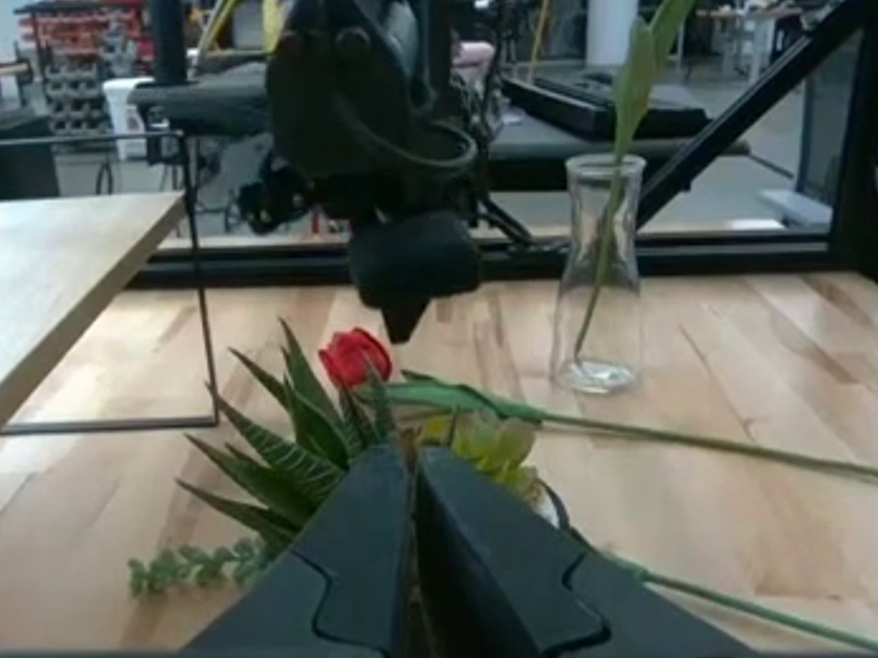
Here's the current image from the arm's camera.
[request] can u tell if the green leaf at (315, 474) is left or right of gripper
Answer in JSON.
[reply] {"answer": "left"}
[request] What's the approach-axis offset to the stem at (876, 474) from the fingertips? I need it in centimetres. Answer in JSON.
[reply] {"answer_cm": 29.5}
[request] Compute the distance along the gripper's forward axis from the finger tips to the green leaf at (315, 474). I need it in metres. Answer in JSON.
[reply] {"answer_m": 0.167}
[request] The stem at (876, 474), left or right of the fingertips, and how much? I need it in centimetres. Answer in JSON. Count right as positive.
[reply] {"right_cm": 28.3}
